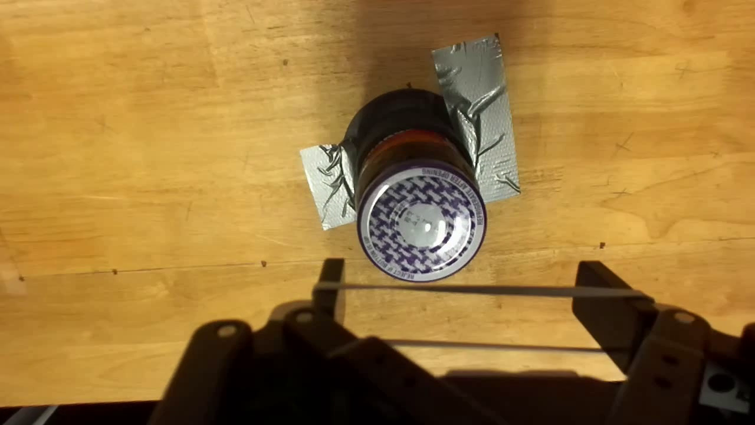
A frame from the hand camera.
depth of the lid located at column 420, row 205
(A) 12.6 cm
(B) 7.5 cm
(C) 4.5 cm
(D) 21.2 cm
D
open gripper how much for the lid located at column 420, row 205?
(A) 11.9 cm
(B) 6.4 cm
B
